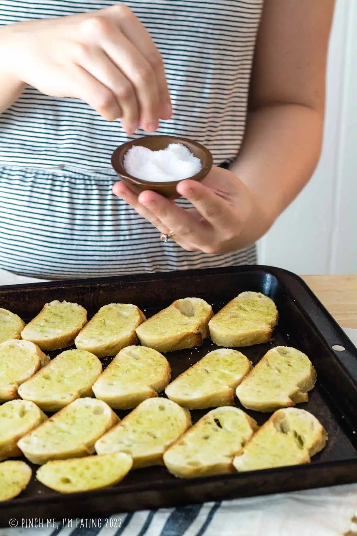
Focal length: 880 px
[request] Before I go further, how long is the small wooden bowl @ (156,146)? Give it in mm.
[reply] 86 millimetres
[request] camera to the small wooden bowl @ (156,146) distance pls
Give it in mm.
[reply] 797 millimetres
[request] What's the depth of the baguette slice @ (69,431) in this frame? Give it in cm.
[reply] 69.4 centimetres
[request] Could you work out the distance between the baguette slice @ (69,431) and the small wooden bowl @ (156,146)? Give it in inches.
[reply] 10.6 inches
